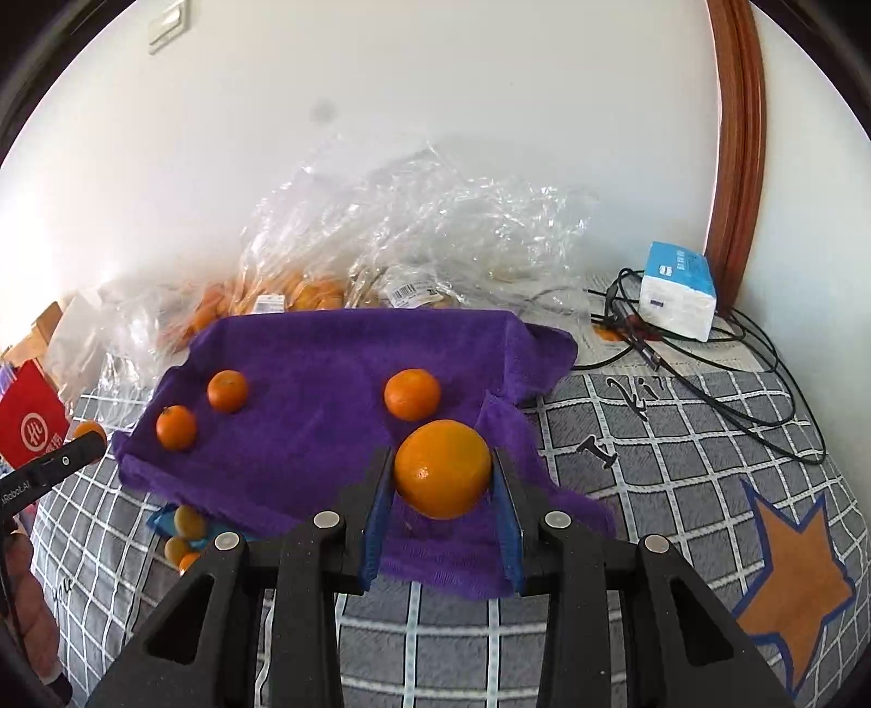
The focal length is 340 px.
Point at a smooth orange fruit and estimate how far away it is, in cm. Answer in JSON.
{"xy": [442, 465], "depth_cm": 9.9}
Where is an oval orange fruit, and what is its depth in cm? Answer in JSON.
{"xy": [228, 386], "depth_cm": 25.2}
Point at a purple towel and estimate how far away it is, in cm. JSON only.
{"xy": [273, 463], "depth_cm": 22.3}
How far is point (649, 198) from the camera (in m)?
0.352
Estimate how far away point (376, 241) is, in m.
0.364
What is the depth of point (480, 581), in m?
0.143
